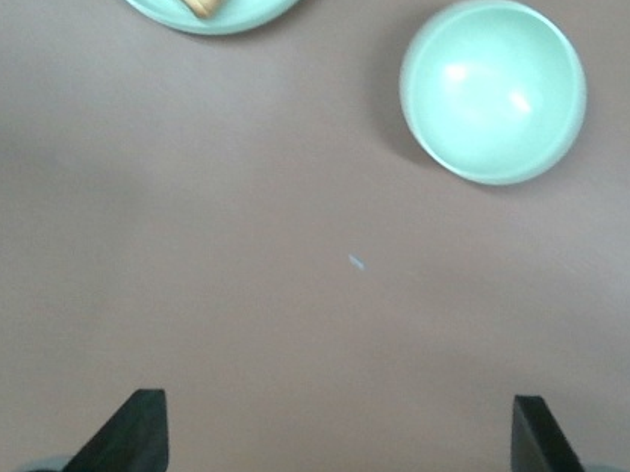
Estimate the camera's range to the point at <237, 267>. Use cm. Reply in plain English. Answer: The point at <237, 267> sits 51.1 cm from the camera.
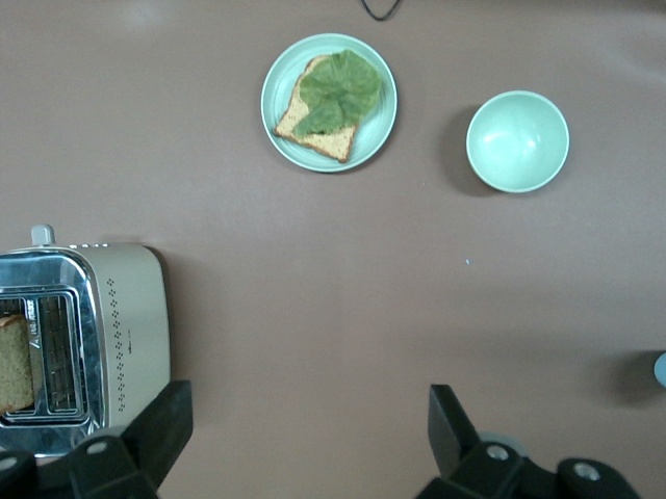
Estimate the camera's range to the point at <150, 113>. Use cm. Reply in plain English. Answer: The point at <150, 113> sits 63.0 cm from the camera.
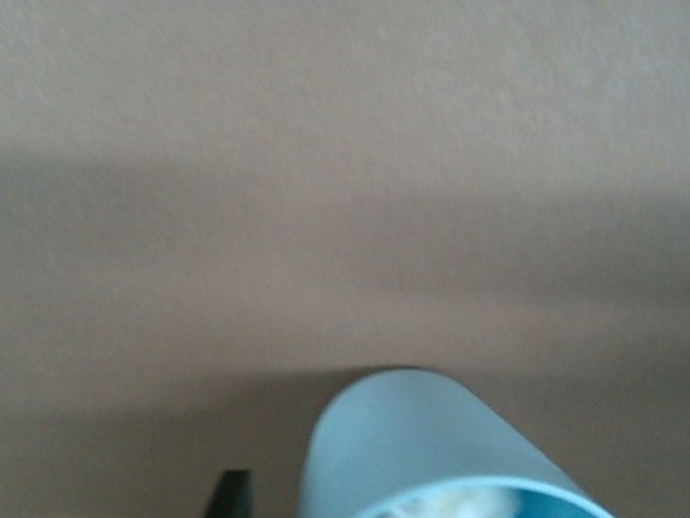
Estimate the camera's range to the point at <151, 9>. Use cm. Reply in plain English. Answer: The point at <151, 9> sits 16.7 cm from the camera.
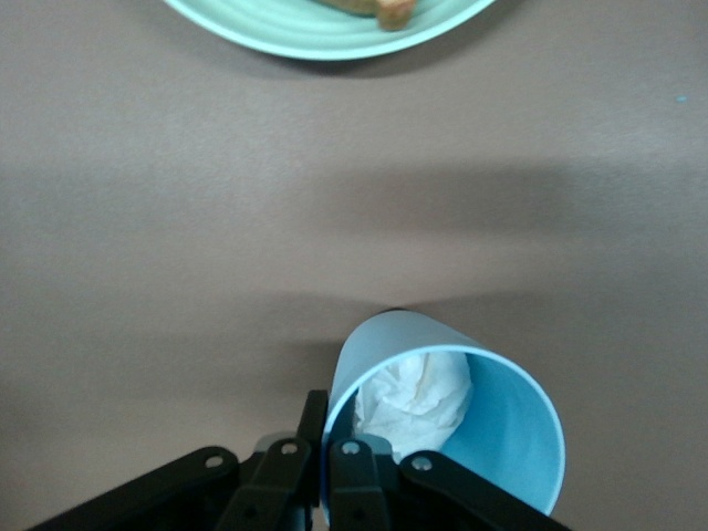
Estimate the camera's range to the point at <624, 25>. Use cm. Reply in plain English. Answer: The point at <624, 25> sits 17.5 cm from the camera.
